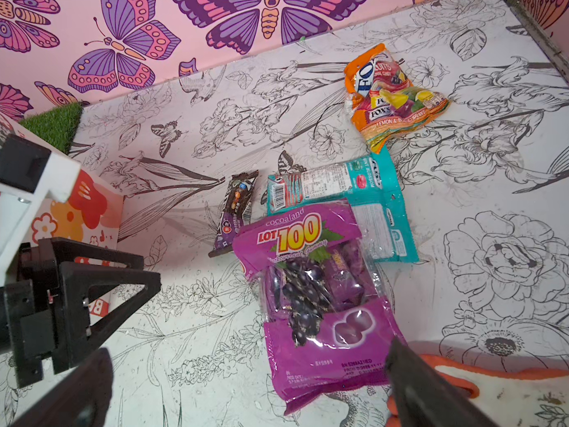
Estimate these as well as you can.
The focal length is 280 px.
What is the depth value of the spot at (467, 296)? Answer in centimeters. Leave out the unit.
31.2
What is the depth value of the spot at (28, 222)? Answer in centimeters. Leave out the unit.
16.5
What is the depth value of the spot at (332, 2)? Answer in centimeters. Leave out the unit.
53.3
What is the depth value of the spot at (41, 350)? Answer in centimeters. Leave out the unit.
15.7
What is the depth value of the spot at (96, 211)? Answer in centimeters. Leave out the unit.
37.2
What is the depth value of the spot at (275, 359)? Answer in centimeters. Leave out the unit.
27.7
